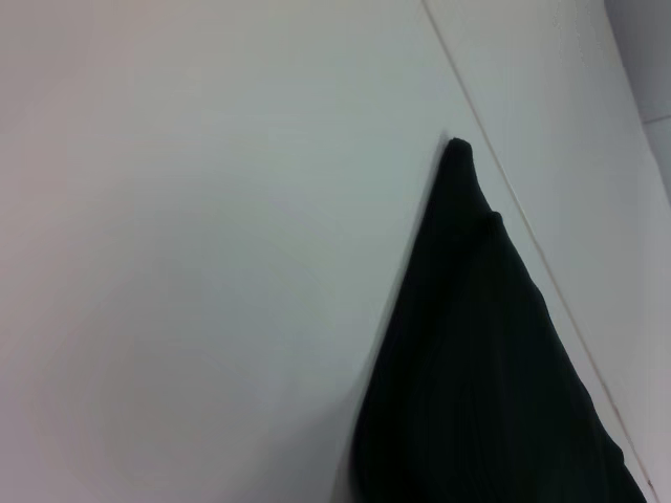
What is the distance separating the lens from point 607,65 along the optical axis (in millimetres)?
722

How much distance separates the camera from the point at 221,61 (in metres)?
0.19

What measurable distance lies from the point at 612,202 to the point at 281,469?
20.55 inches

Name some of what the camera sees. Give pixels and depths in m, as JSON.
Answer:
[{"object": "shirt", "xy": [493, 357], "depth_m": 0.280}]

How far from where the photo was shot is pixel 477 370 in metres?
0.27

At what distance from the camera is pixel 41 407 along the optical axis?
0.12 m

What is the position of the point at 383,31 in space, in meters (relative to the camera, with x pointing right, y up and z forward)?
(0.024, 0.098, 0.283)

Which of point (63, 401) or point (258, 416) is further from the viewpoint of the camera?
point (258, 416)

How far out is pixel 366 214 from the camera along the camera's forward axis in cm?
24.0

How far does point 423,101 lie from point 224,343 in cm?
17.8

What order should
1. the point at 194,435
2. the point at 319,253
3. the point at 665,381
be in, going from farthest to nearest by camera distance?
the point at 665,381 > the point at 319,253 > the point at 194,435

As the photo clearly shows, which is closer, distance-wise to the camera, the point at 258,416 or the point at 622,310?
the point at 258,416

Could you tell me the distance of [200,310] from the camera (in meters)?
0.16

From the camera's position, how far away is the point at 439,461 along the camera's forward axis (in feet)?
0.75

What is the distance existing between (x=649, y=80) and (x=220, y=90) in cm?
86.3

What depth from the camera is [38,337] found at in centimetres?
12.7

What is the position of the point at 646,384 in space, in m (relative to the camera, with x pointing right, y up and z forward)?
(0.283, -0.115, 0.575)

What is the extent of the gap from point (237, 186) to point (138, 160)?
0.111 feet
